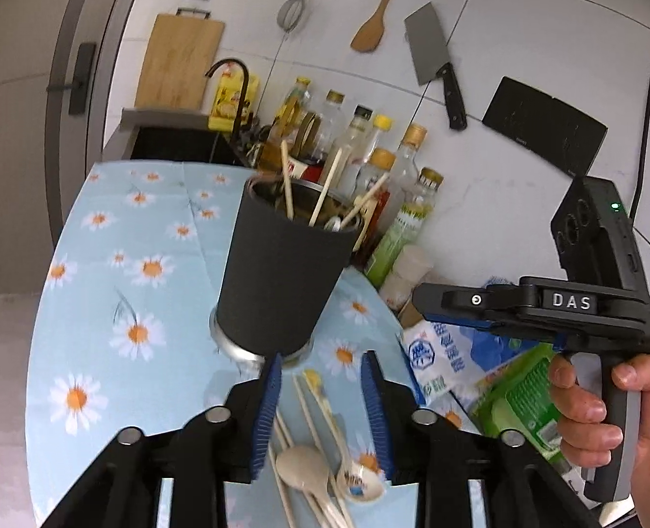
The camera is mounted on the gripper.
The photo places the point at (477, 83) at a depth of 36cm.
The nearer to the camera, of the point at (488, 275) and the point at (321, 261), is the point at (321, 261).
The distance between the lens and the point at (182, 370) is 25cm.
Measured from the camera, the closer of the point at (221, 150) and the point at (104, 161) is the point at (104, 161).
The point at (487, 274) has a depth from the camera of 38cm.
